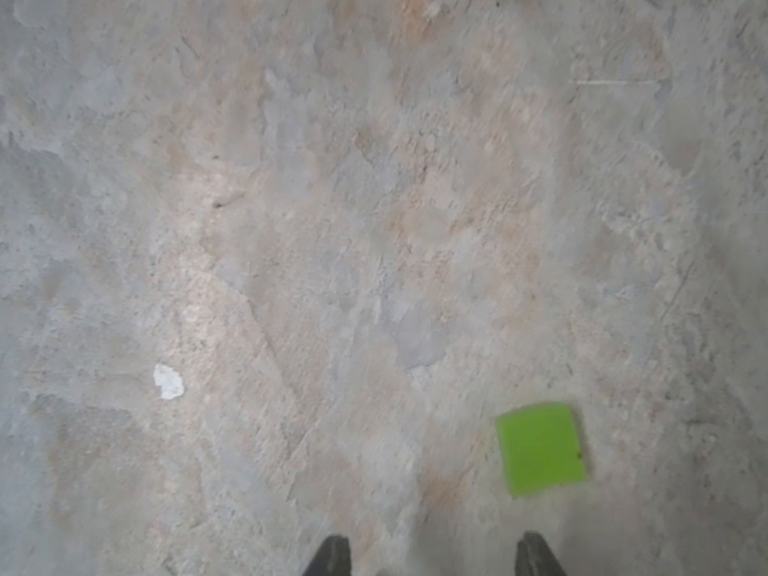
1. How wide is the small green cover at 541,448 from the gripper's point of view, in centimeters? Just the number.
2.0
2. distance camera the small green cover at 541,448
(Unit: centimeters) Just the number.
12.3
